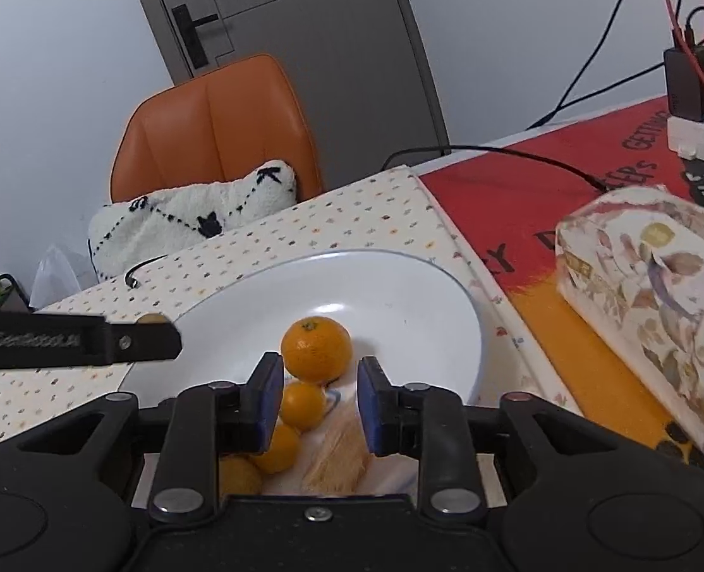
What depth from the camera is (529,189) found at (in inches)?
15.25

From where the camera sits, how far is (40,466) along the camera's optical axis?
0.06 m

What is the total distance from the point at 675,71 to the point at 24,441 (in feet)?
1.61

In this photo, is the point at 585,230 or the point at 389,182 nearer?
the point at 585,230

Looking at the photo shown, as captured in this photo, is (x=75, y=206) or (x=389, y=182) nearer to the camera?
(x=389, y=182)

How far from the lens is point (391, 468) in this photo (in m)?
0.19

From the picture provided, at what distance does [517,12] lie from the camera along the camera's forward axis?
2.975ft

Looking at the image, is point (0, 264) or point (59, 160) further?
point (0, 264)

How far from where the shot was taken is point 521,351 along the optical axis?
23.7cm

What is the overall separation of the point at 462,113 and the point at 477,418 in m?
1.59

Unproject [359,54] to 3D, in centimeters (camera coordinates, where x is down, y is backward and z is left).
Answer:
(-83.5, -156.1, -3.6)

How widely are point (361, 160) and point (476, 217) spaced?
57.24 inches

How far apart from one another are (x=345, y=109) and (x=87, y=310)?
4.579 ft

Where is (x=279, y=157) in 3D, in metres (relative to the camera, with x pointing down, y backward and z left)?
(-0.227, -0.807, 0.128)

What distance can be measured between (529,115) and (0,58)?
1813 mm

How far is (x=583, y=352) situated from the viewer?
23.1cm

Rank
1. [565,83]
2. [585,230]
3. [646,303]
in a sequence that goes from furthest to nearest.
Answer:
1. [565,83]
2. [585,230]
3. [646,303]

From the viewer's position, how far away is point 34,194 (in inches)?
60.05

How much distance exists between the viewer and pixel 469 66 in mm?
1292

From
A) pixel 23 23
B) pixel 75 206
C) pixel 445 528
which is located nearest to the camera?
pixel 445 528

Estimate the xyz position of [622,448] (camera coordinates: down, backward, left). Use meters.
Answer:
(0.028, -0.067, -0.046)

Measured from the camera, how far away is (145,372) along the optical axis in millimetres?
270

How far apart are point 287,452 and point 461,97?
4.885 ft
